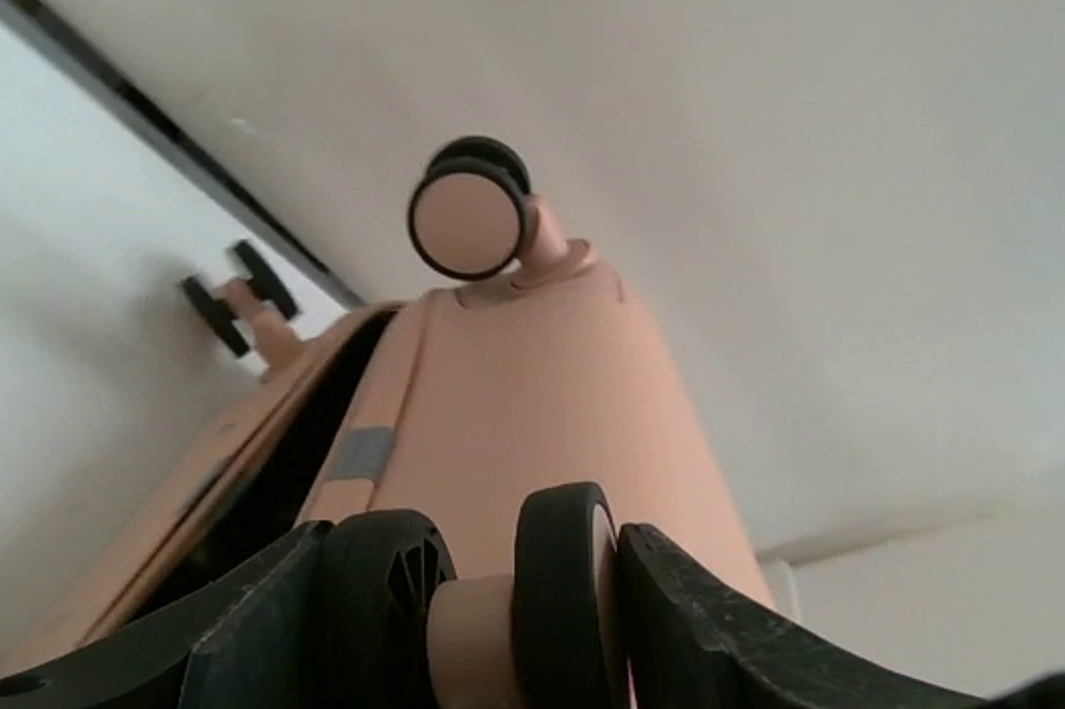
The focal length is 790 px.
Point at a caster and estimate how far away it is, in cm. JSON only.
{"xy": [571, 659], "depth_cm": 11.9}
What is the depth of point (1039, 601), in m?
0.836
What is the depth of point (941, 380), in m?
0.714
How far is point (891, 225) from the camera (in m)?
0.577
